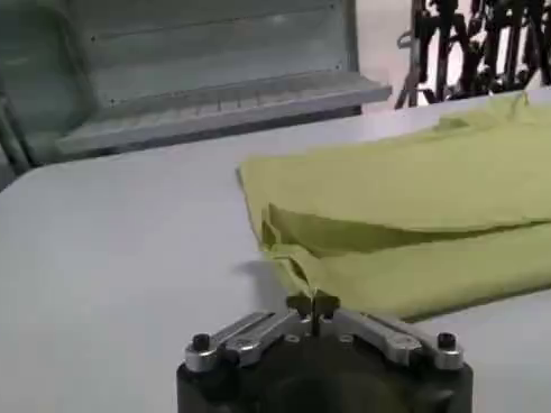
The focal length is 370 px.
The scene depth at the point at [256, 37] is 125.2 cm.
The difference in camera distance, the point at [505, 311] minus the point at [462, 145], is -21.7 cm.
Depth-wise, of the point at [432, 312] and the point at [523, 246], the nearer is the point at [432, 312].
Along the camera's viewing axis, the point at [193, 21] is 120.8 cm out.
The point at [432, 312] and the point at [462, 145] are 27.5 cm apart.
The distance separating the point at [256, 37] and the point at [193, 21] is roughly 20.7 cm.
